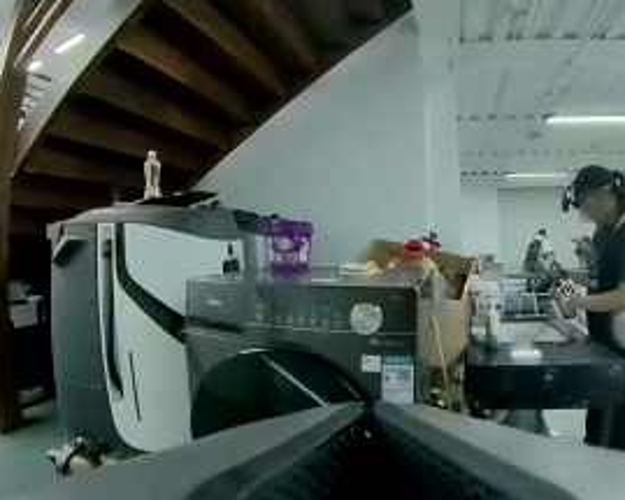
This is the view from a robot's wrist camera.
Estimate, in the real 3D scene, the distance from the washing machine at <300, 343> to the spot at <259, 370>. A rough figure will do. 4 inches.
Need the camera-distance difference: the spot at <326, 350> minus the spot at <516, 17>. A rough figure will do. -49 inches.
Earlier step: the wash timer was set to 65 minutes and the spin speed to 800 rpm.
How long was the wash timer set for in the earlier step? 65 minutes
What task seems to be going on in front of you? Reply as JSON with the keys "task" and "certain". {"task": "possibly approaching or operating a front-loading washing machine", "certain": false}
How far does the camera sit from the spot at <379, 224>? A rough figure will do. 81 inches.
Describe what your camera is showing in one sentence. A dark front-loading washing machine with a purple container on top stands beside a large grey and white machine under a wooden staircase, while a person in a dark cap works at a black table on the right.
